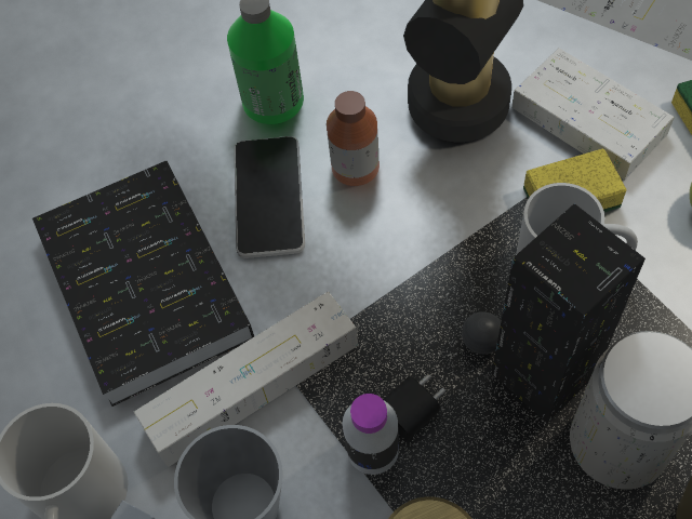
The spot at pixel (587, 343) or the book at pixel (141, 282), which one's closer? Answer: spot at pixel (587, 343)
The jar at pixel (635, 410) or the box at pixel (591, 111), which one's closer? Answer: jar
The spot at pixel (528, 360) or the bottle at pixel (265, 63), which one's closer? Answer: spot at pixel (528, 360)
